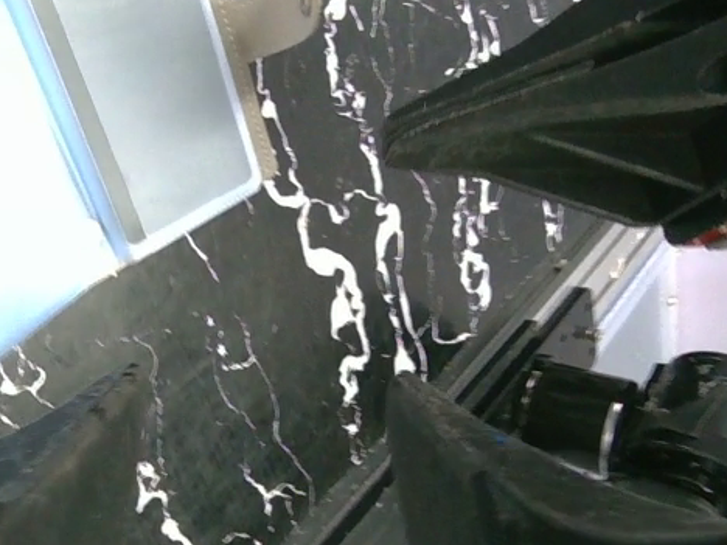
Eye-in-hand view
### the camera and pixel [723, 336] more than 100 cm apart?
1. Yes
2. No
2.

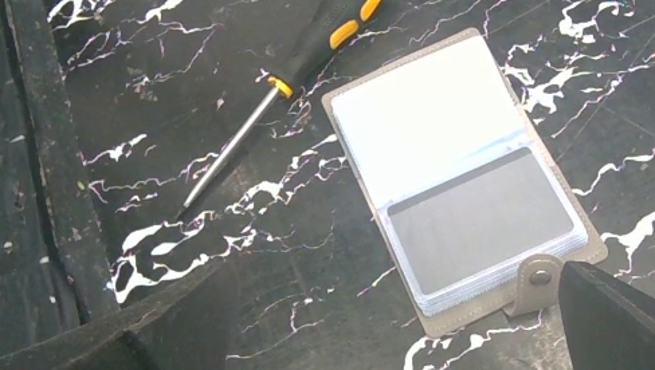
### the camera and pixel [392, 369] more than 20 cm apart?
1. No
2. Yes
2.

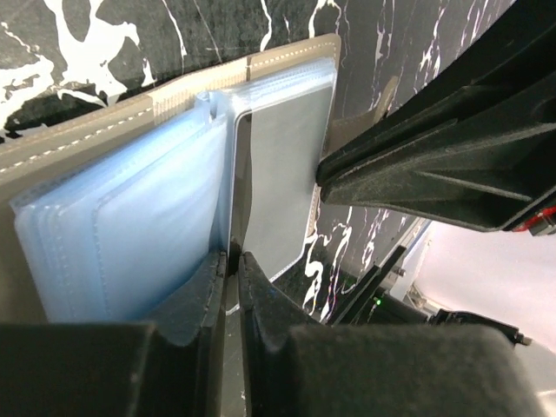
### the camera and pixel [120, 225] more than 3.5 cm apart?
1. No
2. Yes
2.

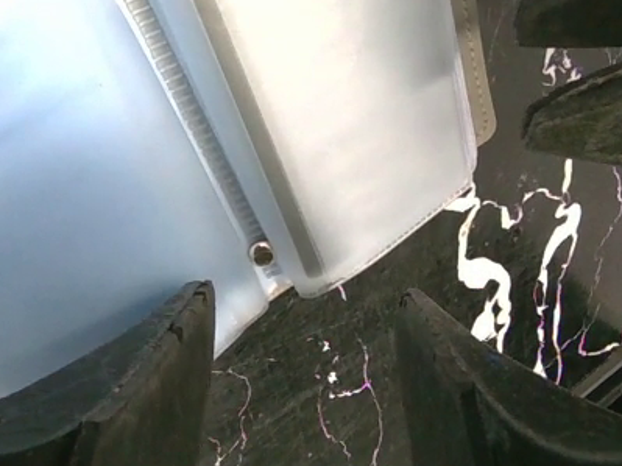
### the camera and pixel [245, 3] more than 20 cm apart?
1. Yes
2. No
2.

